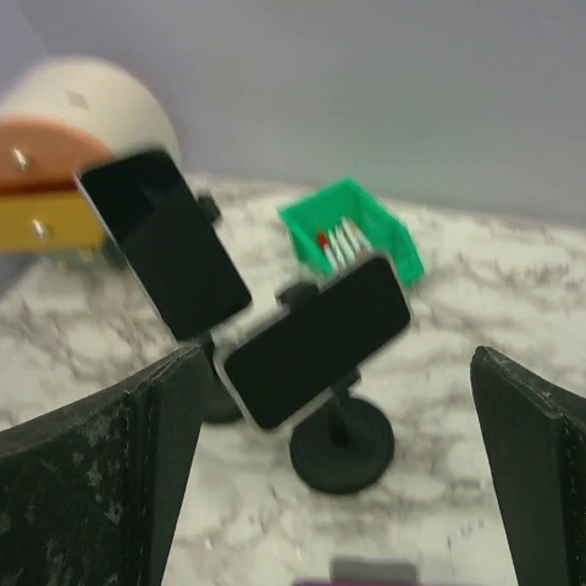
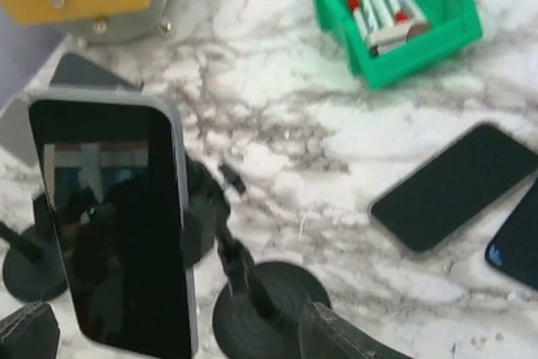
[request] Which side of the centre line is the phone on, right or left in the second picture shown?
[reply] right
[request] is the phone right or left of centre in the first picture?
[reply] left
